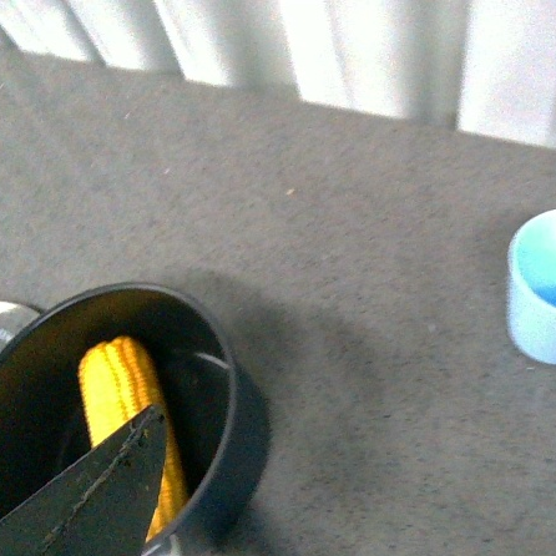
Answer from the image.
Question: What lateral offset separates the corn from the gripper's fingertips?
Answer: left 14.4 cm

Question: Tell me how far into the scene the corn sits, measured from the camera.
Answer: 32.5 cm

